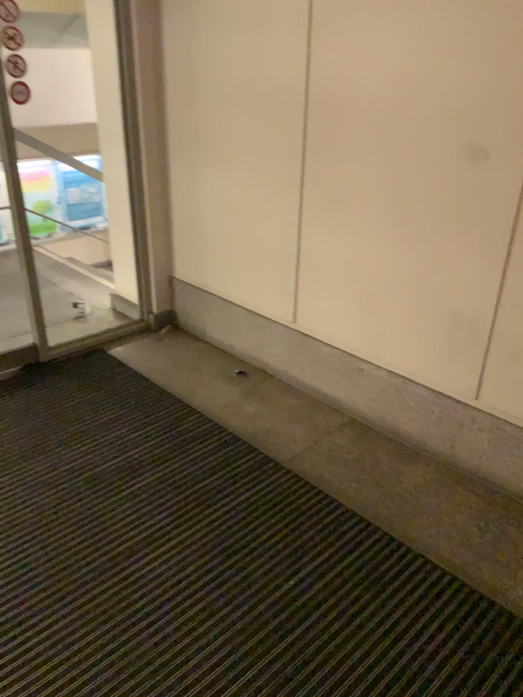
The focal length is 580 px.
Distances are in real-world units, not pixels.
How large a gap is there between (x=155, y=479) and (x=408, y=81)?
168cm

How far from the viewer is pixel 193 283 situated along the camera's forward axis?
3205 millimetres

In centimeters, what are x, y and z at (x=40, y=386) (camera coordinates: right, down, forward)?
(-106, 22, 280)

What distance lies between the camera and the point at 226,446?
7.87 ft

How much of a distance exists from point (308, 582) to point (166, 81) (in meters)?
2.35

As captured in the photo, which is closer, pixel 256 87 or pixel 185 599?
pixel 185 599

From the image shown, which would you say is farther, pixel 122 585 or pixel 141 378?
pixel 141 378

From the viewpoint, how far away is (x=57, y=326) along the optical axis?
131 inches

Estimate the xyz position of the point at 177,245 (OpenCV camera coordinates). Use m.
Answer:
(-0.46, -0.53, 3.21)

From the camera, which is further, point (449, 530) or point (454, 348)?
point (454, 348)

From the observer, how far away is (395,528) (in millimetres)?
1984

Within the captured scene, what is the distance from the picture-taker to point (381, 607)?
1.70 m

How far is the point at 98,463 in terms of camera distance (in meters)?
2.28

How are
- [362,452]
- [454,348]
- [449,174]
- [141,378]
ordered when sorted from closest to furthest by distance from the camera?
[449,174], [454,348], [362,452], [141,378]

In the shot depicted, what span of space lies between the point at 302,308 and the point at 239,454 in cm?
74

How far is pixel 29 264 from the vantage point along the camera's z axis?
111 inches

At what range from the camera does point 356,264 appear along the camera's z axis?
2348mm

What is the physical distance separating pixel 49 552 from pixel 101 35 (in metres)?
2.56

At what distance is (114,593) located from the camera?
1729mm

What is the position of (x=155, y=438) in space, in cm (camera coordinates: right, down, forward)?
(-44, 41, 244)

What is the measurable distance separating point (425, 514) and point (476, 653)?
1.71 ft

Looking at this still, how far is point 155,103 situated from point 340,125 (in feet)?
3.76

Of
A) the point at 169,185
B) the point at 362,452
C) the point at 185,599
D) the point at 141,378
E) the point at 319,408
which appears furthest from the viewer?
the point at 169,185
